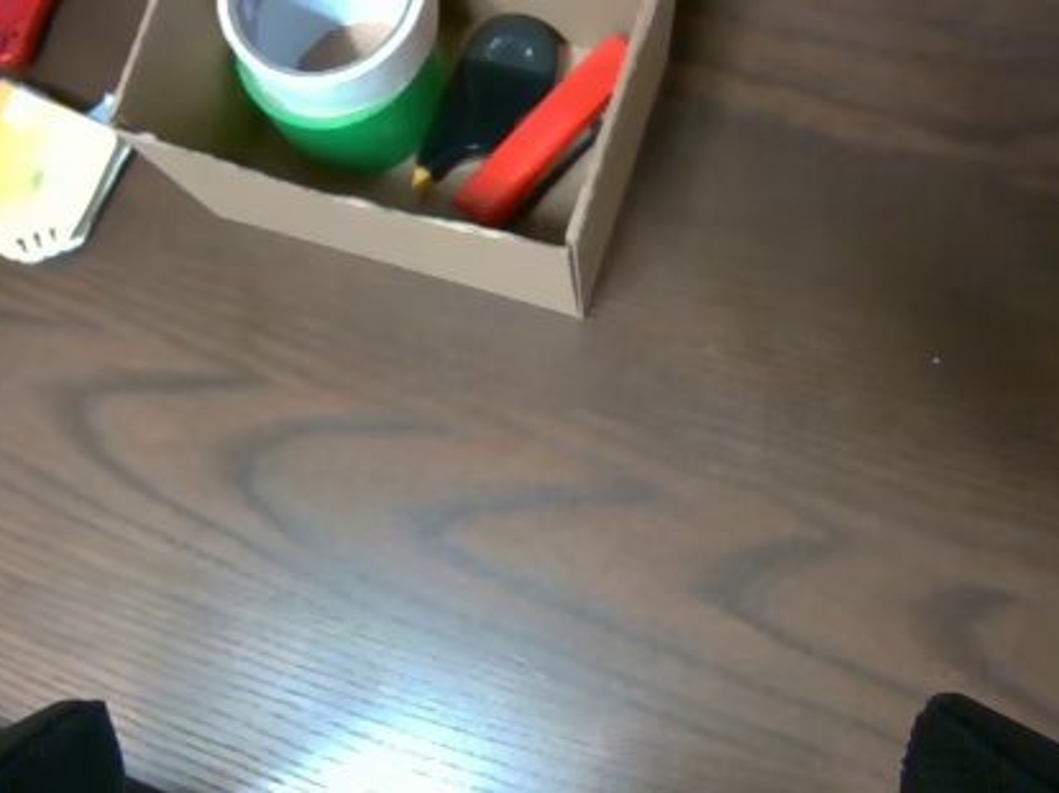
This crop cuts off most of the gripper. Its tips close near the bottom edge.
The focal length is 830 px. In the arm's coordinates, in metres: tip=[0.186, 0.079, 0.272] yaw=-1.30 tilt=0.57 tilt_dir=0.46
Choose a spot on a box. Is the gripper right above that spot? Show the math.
Box: at (402, 226)
Spot straight below the gripper: (584, 616)
Offset right in the picture ≈ -0.065 m
Offset up in the picture ≈ 0.151 m
Picture right, in the arm's axes = (cos(yaw), sin(yaw)) = (cos(-1.30), sin(-1.30)) = (0.267, -0.964)
Picture up, in the arm's axes = (-sin(yaw), cos(yaw)) = (0.964, 0.267)
Move = offset right × picture right + offset up × picture up = -0.065 × (0.267, -0.964) + 0.151 × (0.964, 0.267) = (0.128, 0.103) m
Goal = tip + move = (0.186, 0.079) + (0.128, 0.103) = (0.314, 0.182) m
Length of the move = √(0.128² + 0.103²) = 0.164 m
Lined up (within 0.02 m)? 0.164 ≥ 0.02, so no
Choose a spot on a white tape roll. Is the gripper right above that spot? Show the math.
White tape roll: at (328, 93)
Spot straight below the gripper: (584, 616)
Offset right in the picture ≈ -0.094 m
Offset up in the picture ≈ 0.201 m
Picture right, in the arm's axes = (cos(yaw), sin(yaw)) = (cos(-1.30), sin(-1.30)) = (0.267, -0.964)
Picture up, in the arm's axes = (-sin(yaw), cos(yaw)) = (0.964, 0.267)
Move = offset right × picture right + offset up × picture up = -0.094 × (0.267, -0.964) + 0.201 × (0.964, 0.267) = (0.169, 0.144) m
Goal = tip + move = (0.186, 0.079) + (0.169, 0.144) = (0.355, 0.223) m
Length of the move = √(0.169² + 0.144²) = 0.222 m
Lined up (within 0.02 m)? 0.222 ≥ 0.02, so no
